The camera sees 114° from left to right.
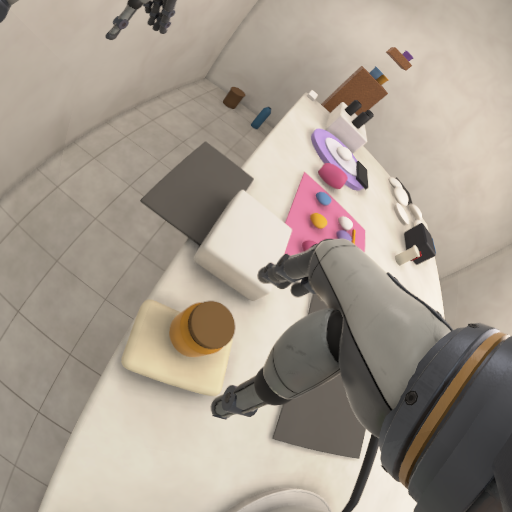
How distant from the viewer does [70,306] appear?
0.900 metres

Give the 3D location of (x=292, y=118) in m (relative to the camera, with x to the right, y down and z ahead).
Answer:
(0.177, -0.668, 1.124)

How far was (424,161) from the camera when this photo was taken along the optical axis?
7.167 ft

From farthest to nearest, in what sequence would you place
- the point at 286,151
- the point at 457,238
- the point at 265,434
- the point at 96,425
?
the point at 457,238
the point at 286,151
the point at 265,434
the point at 96,425

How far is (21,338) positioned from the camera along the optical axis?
0.710 m

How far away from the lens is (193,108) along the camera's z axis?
1.939 meters

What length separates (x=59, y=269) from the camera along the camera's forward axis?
3.038 feet

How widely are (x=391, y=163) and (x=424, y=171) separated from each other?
1.283ft

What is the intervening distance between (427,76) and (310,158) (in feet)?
6.201

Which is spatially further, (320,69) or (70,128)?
(320,69)

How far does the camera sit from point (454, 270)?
2971mm

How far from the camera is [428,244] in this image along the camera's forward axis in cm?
115.1

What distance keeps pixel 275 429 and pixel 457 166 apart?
116.13 inches

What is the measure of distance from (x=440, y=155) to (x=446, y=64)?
96.3 centimetres

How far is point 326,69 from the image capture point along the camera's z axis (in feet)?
6.256

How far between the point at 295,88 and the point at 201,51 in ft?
3.185

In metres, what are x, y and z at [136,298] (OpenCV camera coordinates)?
(-0.554, 0.197, 1.100)

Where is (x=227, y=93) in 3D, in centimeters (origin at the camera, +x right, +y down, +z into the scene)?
(-30.5, -174.0, 237.8)

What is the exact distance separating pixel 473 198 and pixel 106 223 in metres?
3.461

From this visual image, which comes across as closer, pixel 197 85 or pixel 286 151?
pixel 286 151

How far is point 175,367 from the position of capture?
1.167 ft

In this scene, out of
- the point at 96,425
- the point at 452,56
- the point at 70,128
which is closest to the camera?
the point at 96,425

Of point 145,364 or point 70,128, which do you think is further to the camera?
point 70,128
